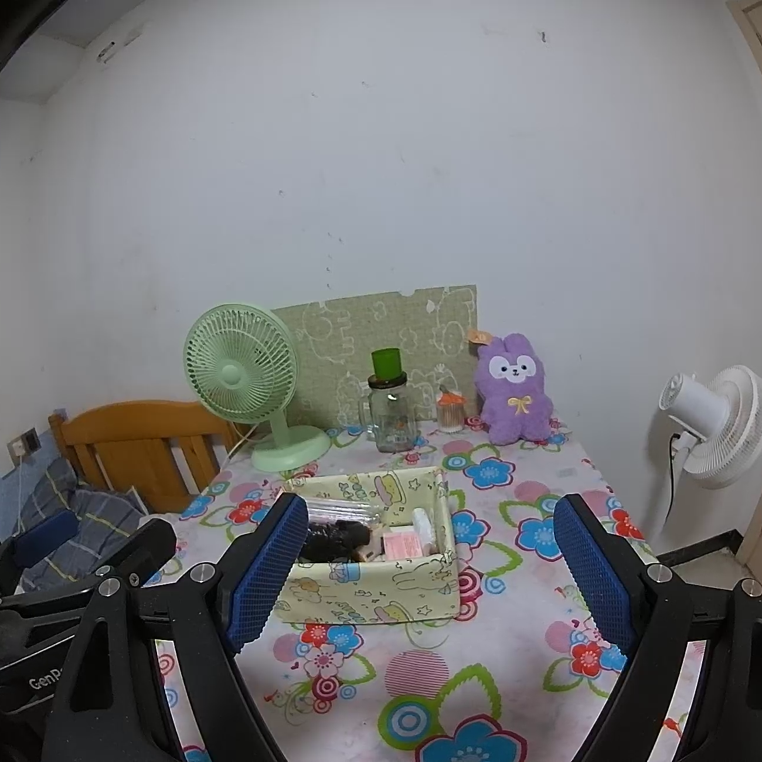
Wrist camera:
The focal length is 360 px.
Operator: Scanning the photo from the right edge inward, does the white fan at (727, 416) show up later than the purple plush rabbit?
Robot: no
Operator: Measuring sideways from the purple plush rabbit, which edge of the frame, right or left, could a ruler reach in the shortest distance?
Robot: right
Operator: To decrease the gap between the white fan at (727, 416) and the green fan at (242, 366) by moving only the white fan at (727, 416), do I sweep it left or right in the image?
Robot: left
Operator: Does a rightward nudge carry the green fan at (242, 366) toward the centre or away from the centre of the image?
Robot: toward the centre
